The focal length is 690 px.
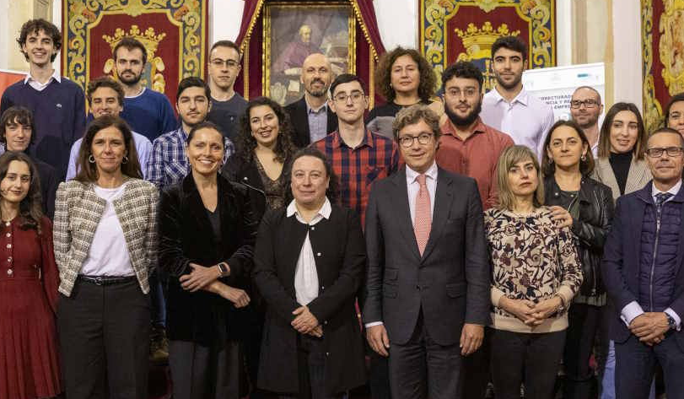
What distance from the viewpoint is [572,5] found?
27.8 ft

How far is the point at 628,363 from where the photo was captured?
2.56m

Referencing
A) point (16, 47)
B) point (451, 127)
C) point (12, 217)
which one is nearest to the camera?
point (12, 217)

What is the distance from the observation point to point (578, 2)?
27.1 ft

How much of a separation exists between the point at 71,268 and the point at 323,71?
165 centimetres

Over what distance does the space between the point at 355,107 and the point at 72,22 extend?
6.54 metres

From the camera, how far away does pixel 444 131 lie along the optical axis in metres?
3.20

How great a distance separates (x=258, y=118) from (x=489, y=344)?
4.41 ft

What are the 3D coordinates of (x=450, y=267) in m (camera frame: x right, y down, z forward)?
(0.40, 0.25, 2.53)

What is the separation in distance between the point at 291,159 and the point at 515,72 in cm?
134

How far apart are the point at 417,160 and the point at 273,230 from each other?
0.60 meters

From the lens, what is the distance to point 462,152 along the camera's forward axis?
3122 millimetres

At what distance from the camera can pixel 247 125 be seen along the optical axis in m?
3.04

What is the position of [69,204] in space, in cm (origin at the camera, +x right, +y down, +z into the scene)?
(-100, 2, 249)

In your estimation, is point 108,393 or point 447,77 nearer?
point 108,393

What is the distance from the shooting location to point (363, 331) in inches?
108

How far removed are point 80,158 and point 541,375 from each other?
1908 mm

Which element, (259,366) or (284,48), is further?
(284,48)

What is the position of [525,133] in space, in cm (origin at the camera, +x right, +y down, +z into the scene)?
(95, -34, 362)

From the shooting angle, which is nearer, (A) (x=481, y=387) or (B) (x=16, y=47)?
(A) (x=481, y=387)

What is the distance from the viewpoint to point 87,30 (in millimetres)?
8358

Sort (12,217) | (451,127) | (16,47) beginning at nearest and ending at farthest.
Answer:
(12,217) → (451,127) → (16,47)

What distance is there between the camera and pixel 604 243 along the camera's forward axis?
2.76 meters
